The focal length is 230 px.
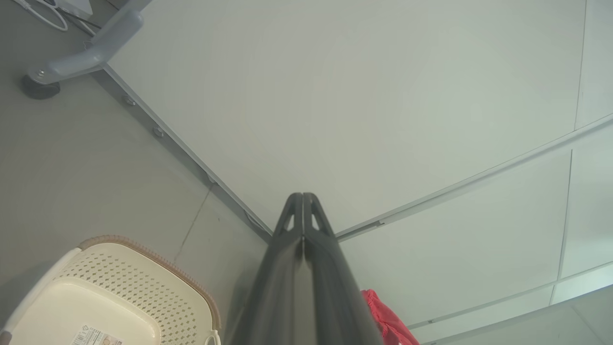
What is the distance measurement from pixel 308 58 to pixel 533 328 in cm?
181.5

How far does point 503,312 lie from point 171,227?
5.902 feet

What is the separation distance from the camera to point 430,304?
4.599 ft

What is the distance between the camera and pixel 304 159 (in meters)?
0.801

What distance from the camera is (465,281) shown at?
4.147ft

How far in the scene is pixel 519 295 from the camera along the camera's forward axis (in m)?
1.292

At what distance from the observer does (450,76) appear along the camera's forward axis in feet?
2.153

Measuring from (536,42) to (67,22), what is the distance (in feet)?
4.335

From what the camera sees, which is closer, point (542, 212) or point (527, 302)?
point (542, 212)

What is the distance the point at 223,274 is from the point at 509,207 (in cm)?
115.7

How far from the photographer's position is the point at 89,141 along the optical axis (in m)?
0.551

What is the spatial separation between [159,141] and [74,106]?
23.6cm

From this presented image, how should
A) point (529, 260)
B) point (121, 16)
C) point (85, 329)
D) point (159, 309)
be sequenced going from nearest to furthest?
1. point (85, 329)
2. point (159, 309)
3. point (121, 16)
4. point (529, 260)

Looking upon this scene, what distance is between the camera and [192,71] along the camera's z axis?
0.620 metres

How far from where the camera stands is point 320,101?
26.97 inches

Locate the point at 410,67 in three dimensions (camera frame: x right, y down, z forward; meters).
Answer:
(0.283, -0.318, 0.638)

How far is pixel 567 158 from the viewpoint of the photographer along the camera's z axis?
820 millimetres

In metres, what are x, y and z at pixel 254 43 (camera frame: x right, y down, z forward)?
(-0.135, -0.353, 0.588)

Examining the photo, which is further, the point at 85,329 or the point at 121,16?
the point at 121,16

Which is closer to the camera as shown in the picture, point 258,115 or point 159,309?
point 159,309

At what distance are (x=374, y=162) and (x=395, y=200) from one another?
8.50 inches

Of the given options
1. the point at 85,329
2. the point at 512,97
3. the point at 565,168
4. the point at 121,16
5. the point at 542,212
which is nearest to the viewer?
the point at 85,329

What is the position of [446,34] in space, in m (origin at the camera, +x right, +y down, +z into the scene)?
(0.361, -0.386, 0.591)
